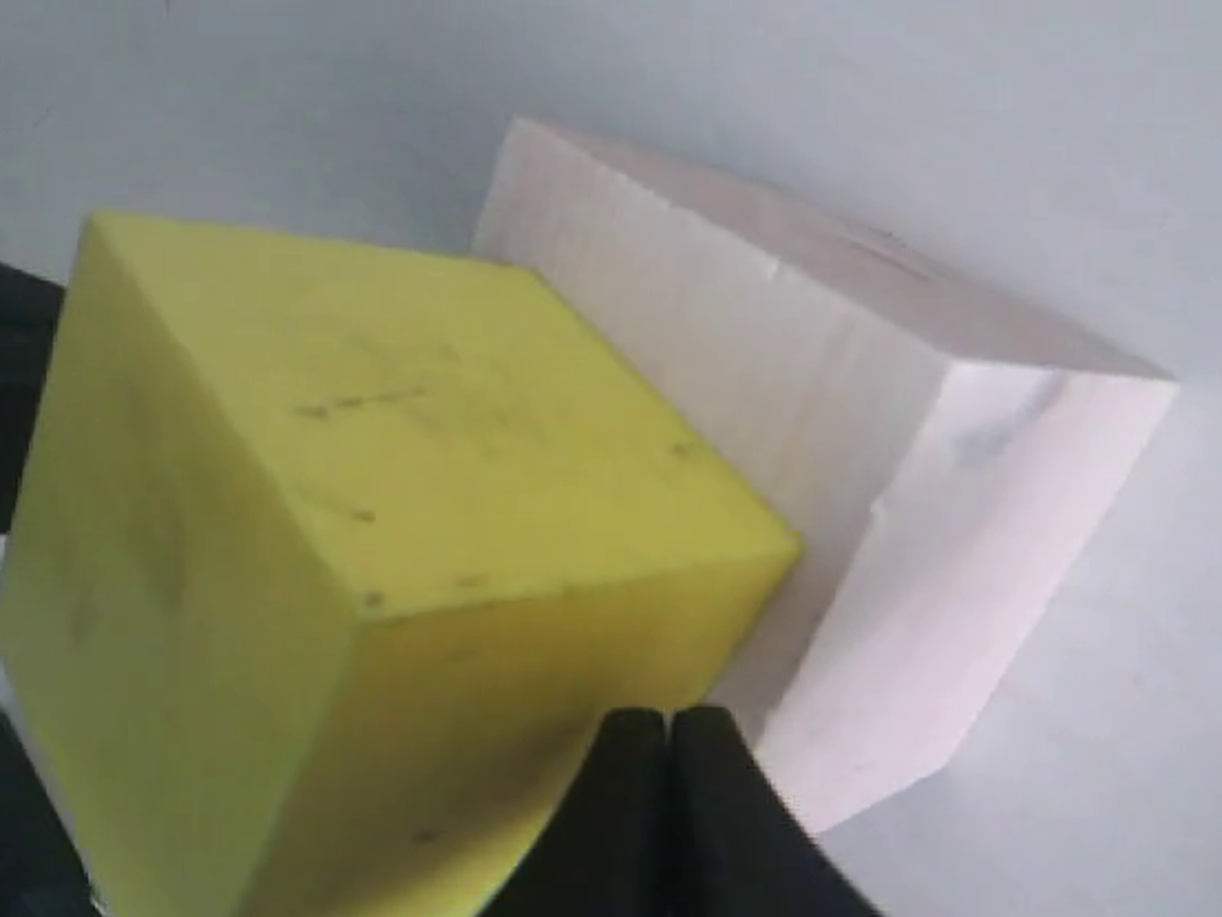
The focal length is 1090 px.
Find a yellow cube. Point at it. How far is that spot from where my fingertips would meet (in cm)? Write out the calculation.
Where the fingertips would meet: pixel (668, 792), depth ≈ 12.0 cm
Yellow cube: pixel (365, 529), depth ≈ 9.1 cm
Forward = object depth - fingertip depth = 9.1 - 12.0 = -2.9 cm
Right of the fingertips ≈ -2.6 cm
Down from the fingertips ≈ -3.0 cm
Straight-line distance = √(forward² + right² + down²) = √((-2.9)² + (-2.6)² + (-3.0)²) = 4.9 cm
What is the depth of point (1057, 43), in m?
0.186
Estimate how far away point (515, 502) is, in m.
0.105
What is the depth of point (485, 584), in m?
0.093
